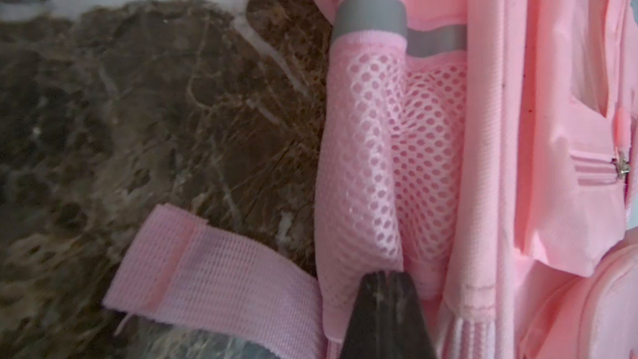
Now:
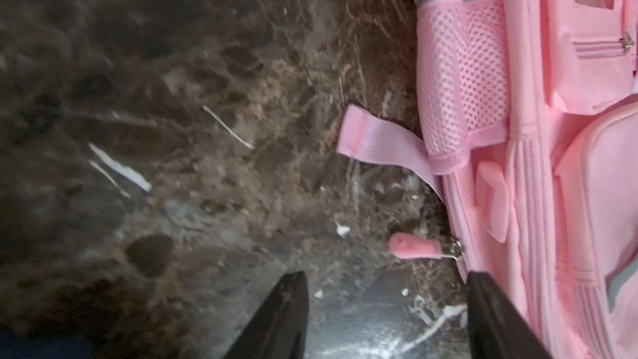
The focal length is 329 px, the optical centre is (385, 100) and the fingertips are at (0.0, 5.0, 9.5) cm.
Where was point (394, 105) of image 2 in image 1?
[298, 234]
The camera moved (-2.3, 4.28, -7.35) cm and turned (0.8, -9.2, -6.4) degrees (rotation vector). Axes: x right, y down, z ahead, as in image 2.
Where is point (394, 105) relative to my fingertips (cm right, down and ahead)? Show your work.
Match in image 1: (298, 234)
Lens distortion: small
Corrected for the turn = (298, 234) rotated by (-0.8, 9.2, 6.4) degrees = (338, 228)
Parallax in y = 228 − 105 = 123 px
Pixels from centre = 228 − 100 = 128 px
Depth = (focal length × move down − pixels from centre × move ahead) ÷ parallax = (329 × 4.28 − 128 × (-7.35)) ÷ 123 = (1408.12 − (-940.8)) ÷ 123 = 2348.92 ÷ 123 = 19.1 cm
Right of the camera = (x − centre x) × depth ÷ focal length = (394 − 385) × 19.1 ÷ 329 = 0.5 cm
Down from the camera = (y − centre y) × depth ÷ focal length = (105 − 100) × 19.1 ÷ 329 = 0.3 cm
Offset = (right, down, depth) − fingertips = (0.5, 0.3, 19.1) − (0.0, 5.0, 9.5) = (0.5, -4.7, 9.6) cm
Between the fingers? no
